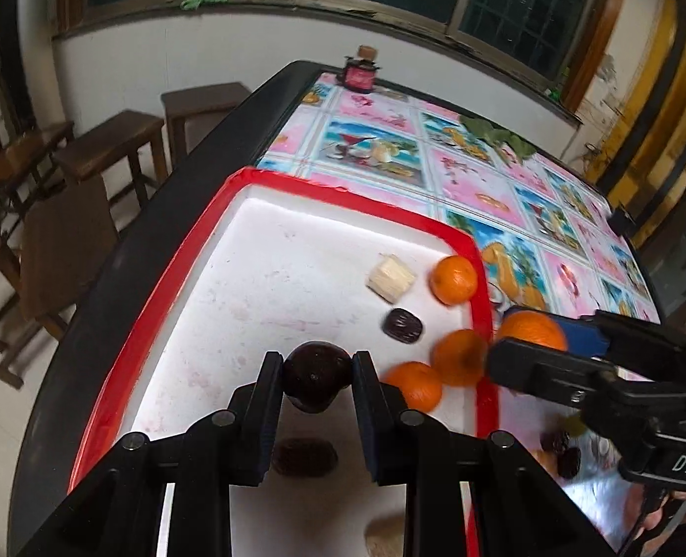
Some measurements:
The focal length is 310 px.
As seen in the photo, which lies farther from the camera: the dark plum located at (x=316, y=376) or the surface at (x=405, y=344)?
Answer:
the surface at (x=405, y=344)
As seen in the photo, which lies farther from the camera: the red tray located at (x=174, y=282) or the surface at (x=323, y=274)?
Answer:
the surface at (x=323, y=274)
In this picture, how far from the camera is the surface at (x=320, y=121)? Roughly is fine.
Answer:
about 36 cm
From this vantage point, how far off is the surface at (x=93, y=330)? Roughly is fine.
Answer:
about 14 cm
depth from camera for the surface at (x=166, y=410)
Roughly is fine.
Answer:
about 13 cm
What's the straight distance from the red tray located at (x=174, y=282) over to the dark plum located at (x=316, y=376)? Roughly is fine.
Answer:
about 11 cm
